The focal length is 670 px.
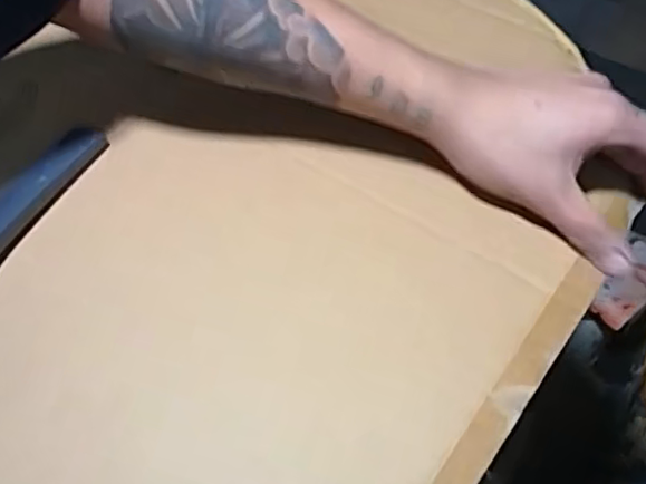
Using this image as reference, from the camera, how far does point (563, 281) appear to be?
0.369 m

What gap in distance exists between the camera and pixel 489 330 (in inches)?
13.94

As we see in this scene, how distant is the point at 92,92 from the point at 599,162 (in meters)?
0.339

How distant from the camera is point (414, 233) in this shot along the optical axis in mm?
395

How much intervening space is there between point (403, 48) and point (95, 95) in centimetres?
22.2

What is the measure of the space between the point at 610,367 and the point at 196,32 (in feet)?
4.998

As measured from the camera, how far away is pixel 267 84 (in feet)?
1.287

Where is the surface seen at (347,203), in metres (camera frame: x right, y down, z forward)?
(0.015, -0.023, 0.409)

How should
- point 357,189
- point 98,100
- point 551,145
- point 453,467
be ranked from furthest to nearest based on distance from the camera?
point 98,100, point 357,189, point 551,145, point 453,467

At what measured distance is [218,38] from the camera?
1.192 feet

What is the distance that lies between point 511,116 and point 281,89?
0.132m

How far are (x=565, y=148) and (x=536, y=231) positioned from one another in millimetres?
50

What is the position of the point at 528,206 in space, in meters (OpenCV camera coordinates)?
(0.114, -0.020, 0.382)

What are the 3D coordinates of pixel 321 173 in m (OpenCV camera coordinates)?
(-0.001, -0.043, 0.420)

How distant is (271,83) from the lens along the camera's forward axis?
1.277 ft

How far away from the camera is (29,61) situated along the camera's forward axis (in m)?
0.478

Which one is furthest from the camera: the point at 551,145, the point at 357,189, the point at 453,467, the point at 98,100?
the point at 98,100

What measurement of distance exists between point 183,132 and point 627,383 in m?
1.448

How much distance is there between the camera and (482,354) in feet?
1.134

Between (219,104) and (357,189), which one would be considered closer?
(357,189)

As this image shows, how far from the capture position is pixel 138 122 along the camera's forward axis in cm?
44.9

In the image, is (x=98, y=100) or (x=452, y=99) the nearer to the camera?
(x=452, y=99)

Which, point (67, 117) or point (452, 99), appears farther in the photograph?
point (67, 117)
